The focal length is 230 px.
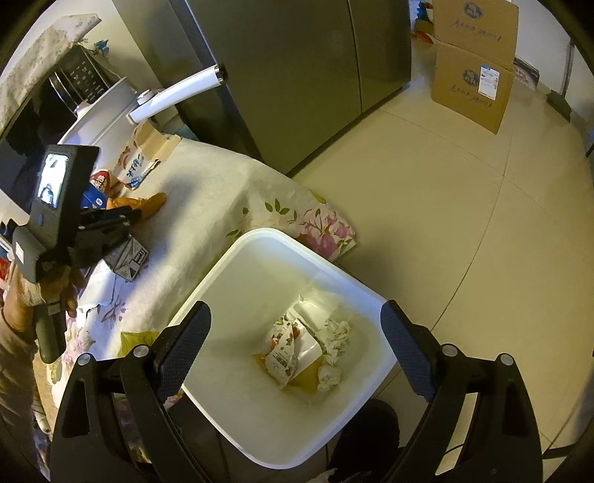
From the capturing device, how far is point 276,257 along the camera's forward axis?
30.7 cm

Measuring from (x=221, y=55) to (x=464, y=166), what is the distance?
2.347ft

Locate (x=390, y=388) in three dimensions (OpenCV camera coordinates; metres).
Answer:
(0.189, 0.292, 0.364)

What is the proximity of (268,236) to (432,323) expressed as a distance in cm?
38.9

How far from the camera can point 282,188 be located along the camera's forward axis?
0.971 ft

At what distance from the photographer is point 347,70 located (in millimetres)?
500

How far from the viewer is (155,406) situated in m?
0.044

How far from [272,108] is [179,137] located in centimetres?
20.9

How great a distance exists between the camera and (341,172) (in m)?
0.627

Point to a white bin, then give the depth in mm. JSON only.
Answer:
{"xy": [260, 237], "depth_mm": 276}

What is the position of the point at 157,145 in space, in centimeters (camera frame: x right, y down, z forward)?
(-27.5, -19.2, 36.4)

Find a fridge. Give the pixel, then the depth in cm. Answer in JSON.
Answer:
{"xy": [297, 74], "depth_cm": 41.6}

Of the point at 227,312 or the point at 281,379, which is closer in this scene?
the point at 227,312

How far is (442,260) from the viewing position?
1.487ft

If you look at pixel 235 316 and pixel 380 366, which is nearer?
pixel 380 366

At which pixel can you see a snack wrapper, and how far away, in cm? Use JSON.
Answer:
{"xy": [285, 353], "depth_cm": 41.3}

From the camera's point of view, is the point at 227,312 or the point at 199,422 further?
the point at 199,422

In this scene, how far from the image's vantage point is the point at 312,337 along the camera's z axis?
0.413 metres

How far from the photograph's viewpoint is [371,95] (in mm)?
642

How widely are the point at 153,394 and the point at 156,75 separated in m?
1.003
